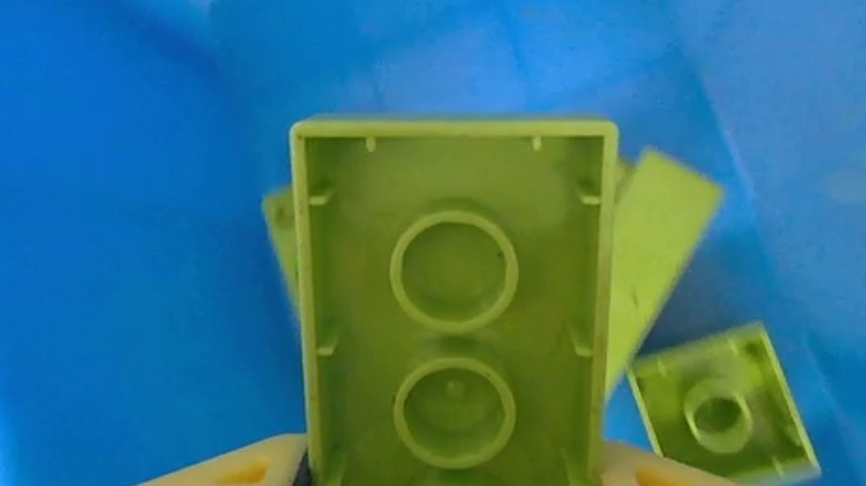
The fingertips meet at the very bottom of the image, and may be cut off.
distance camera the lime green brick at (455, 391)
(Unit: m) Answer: 0.084
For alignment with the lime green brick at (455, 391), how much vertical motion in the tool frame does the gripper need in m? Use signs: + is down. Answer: -0.017
